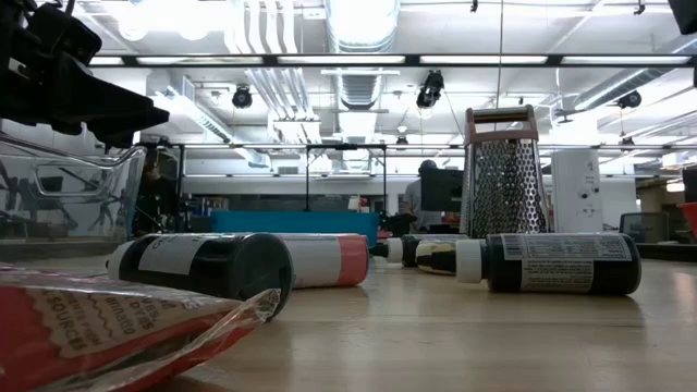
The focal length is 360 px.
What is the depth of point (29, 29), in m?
0.33
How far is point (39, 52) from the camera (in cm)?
33.3
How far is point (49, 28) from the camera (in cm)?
33.4
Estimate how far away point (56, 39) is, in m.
0.34
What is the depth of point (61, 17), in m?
0.34
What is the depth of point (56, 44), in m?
0.34
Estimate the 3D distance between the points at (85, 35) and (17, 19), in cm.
7.0
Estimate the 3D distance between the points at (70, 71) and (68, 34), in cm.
6.0
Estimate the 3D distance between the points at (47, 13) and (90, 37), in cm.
3.9
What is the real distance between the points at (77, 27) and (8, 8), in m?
0.07
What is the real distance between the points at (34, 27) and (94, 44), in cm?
5.1
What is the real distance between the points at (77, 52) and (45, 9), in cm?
4.2
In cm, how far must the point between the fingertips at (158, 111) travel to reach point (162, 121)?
1.8
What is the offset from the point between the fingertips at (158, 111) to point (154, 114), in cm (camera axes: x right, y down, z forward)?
-1.3, 0.0, 1.7
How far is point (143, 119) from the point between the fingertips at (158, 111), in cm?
3.1
